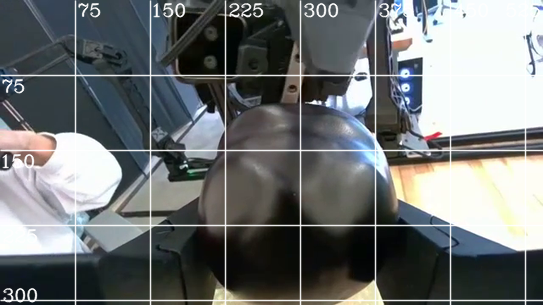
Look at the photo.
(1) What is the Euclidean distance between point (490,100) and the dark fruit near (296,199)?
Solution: Approx. 114.3 inches
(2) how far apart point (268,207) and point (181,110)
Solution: Approx. 140.0 inches
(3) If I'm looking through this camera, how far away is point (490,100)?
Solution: Approx. 89.4 inches
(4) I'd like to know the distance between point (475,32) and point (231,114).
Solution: Approx. 166.3 inches
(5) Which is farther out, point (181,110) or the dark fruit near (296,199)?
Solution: Point (181,110)
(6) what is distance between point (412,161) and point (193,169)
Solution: Approx. 24.0 inches
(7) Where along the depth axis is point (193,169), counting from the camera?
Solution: Approx. 33.9 inches
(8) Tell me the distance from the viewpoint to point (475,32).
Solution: Approx. 139.0 inches
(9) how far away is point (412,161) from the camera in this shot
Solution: Approx. 25.1 inches
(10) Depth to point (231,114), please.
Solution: Approx. 26.5 inches
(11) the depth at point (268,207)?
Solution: Approx. 2.2 inches
